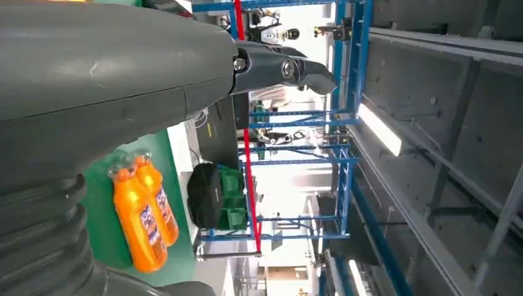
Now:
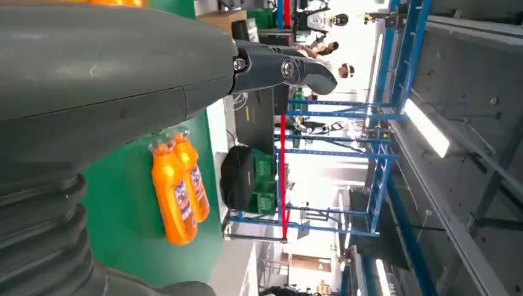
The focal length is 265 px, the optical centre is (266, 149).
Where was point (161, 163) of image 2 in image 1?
[123, 188]
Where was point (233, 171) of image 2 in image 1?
[200, 189]
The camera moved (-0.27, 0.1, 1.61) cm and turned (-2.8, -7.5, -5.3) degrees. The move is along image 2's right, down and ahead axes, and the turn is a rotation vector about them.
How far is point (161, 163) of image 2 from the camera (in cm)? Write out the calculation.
Match in image 1: (123, 188)
Lens distortion: small
Without the rotation = (123, 188) rotated by (2.8, 7.5, 5.3) degrees = (163, 162)
Disparity in x = 163 - 161 = 2 px, too small to triangulate
Depth by eye ≈ 60.0 cm
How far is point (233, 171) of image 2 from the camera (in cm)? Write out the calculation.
Match in image 1: (200, 189)
Lens distortion: small
Without the rotation = (200, 189) rotated by (2.8, 7.5, 5.3) degrees = (233, 171)
Disparity in x = 233 - 233 = 0 px, too small to triangulate
Depth by eye ≈ 111.1 cm
